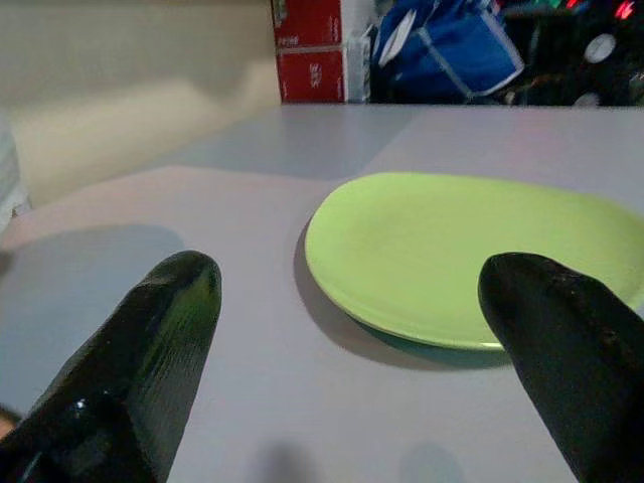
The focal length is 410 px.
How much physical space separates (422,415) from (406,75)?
2.342 feet

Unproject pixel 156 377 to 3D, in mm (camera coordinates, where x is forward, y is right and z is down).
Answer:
(65, -26, 23)

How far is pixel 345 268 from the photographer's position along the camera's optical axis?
254 millimetres

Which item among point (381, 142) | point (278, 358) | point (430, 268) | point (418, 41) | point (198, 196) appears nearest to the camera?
point (278, 358)

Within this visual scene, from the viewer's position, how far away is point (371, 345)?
206 millimetres

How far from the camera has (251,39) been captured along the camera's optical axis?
750mm

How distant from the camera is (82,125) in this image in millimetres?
490

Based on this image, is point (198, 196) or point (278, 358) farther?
point (198, 196)

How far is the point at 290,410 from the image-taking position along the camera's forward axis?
177mm

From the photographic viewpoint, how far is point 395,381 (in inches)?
7.26

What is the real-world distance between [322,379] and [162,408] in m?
0.131

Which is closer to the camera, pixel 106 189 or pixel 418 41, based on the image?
pixel 106 189

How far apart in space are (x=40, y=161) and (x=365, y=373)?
0.452 metres

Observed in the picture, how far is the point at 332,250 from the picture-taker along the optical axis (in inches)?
10.74

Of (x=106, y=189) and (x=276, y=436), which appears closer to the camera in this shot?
(x=276, y=436)

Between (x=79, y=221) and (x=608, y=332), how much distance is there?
1.355 feet

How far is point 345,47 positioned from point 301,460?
0.744m

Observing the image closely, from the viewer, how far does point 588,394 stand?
0.220ft

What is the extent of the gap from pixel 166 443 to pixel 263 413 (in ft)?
0.373

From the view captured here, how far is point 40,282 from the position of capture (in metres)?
0.287

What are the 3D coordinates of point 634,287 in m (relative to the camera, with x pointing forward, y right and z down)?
(0.205, 0.161, 0.027)

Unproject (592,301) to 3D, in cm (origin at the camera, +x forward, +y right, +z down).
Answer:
(7.0, 4.8, 1.2)

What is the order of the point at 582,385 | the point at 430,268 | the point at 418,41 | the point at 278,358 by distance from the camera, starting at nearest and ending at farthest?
the point at 582,385
the point at 278,358
the point at 430,268
the point at 418,41
